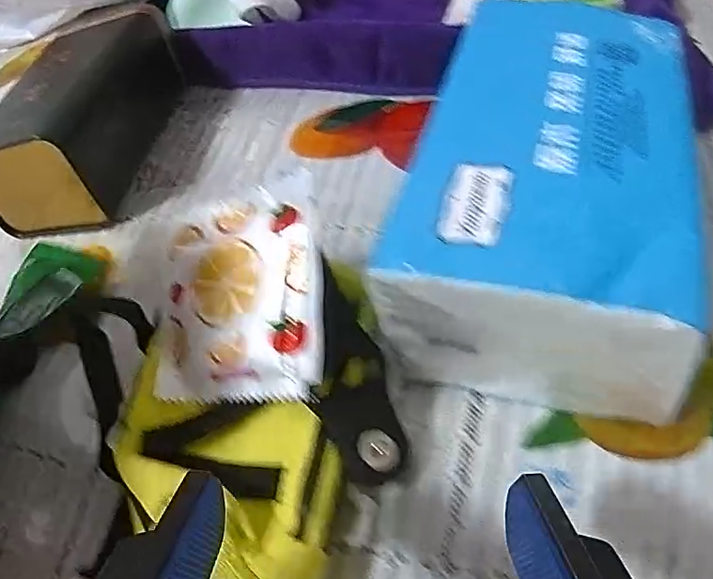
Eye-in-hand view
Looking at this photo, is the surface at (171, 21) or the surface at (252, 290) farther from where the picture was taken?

That would be the surface at (171, 21).

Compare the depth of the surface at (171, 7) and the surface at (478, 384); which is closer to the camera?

Going with the surface at (478, 384).

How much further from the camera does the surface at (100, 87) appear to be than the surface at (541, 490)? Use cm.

Just about 14.7 cm.

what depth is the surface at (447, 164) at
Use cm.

Roughly 16.0 cm.

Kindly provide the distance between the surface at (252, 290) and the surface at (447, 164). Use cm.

roughly 6.6 cm

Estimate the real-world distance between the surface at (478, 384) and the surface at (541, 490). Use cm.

Looks like 7.2 cm.

